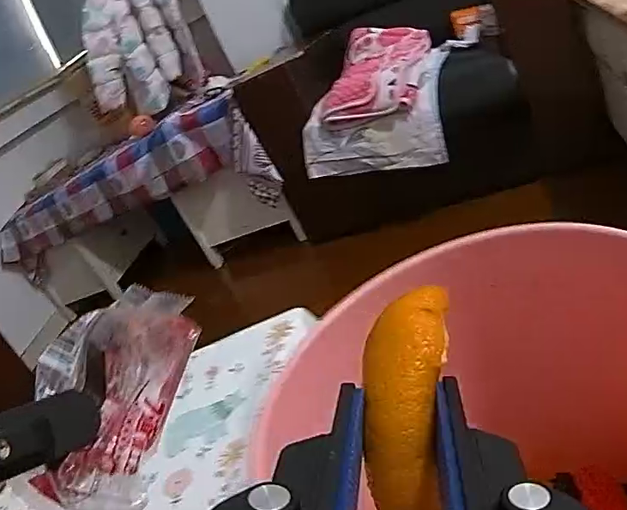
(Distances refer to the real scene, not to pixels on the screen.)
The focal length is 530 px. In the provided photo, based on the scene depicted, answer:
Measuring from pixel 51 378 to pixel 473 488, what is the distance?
0.483 feet

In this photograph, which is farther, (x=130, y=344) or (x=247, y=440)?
(x=247, y=440)

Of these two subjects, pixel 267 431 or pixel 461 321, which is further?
pixel 461 321

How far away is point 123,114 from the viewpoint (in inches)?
71.62

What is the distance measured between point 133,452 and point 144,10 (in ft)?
6.192

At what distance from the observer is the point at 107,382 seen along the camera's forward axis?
0.159m

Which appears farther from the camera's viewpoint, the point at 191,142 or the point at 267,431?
the point at 191,142

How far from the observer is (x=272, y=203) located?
155.9 centimetres

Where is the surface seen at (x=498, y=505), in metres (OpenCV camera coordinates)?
(0.029, 0.041, 0.075)

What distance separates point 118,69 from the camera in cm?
167.7

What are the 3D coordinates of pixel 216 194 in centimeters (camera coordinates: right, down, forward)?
(-31.4, -19.2, 167.8)

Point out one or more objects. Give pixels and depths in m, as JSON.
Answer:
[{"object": "pink bin", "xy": [575, 295], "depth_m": 0.269}, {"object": "orange peel", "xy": [405, 400], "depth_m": 0.112}]

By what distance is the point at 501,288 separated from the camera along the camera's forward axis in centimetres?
29.6

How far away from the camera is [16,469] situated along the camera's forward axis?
0.128 m

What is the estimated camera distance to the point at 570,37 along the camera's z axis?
1.075 meters

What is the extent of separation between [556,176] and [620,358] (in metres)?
1.147

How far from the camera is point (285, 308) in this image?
4.674ft

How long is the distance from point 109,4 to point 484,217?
143.9 centimetres
